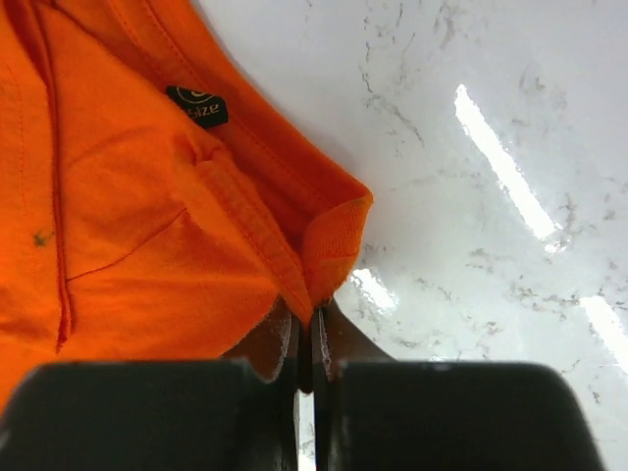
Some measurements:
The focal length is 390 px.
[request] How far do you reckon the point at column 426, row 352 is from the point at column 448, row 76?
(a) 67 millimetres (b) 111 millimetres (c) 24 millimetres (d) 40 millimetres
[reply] b
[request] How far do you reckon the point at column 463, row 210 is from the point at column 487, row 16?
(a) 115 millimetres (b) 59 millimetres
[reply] b
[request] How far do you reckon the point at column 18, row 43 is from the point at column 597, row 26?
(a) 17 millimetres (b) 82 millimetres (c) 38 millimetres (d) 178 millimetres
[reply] d
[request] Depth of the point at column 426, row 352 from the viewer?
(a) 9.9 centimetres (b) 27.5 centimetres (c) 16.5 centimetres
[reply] c
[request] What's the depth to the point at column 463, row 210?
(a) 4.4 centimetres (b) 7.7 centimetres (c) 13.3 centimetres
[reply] c
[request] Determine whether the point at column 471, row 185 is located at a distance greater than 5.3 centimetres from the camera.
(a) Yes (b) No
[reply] a
